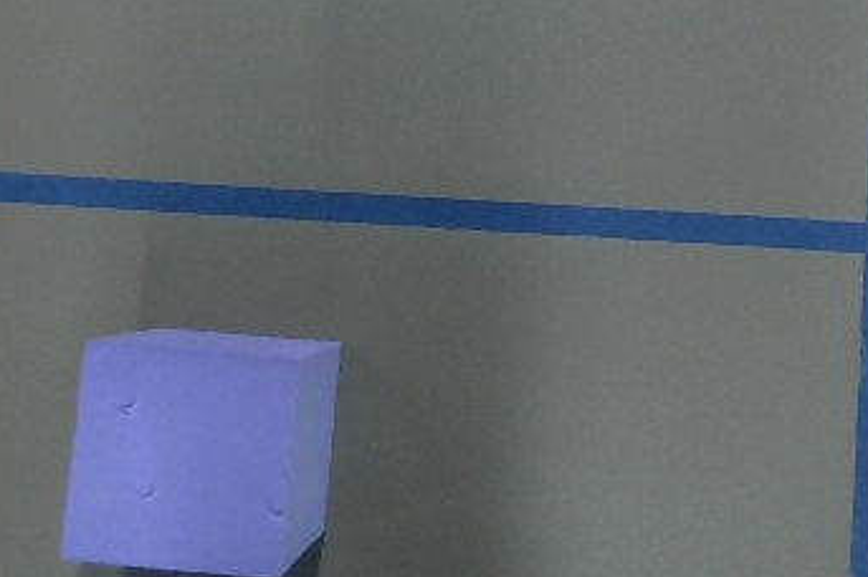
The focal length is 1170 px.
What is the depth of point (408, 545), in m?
0.38
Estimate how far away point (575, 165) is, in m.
0.39
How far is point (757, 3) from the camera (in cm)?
39.0
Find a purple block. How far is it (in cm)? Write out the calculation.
Location: (201, 456)
Endpoints: (73, 441), (328, 462)
Size in pixels = √((328 − 73)² + (462 − 441)²) = 256 px
True size ≈ 7.5 cm
Depth = focal length × true size ÷ size in pixels = 1170 × 7.5 ÷ 256 = 34.3 cm
